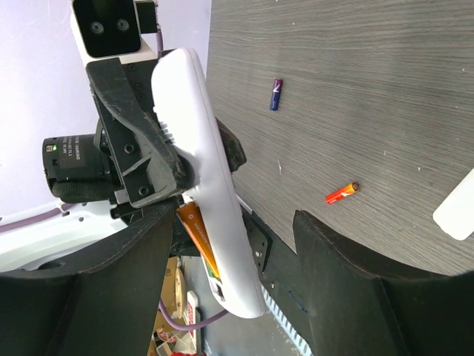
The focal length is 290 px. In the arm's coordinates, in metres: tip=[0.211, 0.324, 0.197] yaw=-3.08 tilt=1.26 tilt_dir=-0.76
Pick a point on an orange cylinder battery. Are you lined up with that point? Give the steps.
Orange cylinder battery: at (351, 188)
Spot straight below the gripper: (438, 192)
Error right in the picture ≈ -0.078 m
Error up in the picture ≈ -0.007 m
Picture right, in the arm's axes = (cos(yaw), sin(yaw)) = (cos(-3.08), sin(-3.08)) = (-0.998, -0.062)
Picture up, in the arm's axes = (-sin(yaw), cos(yaw)) = (0.062, -0.998)
Move = error right × picture right + error up × picture up = -0.078 × (-0.998, -0.062) + (-0.007) × (0.062, -0.998) = (0.077, 0.012) m
Target = tip + move = (0.211, 0.324) + (0.077, 0.012) = (0.288, 0.336) m
Length of the move = √(0.077² + 0.012²) = 0.078 m
Lined up (within 0.02 m)? 0.078 ≥ 0.02, so no
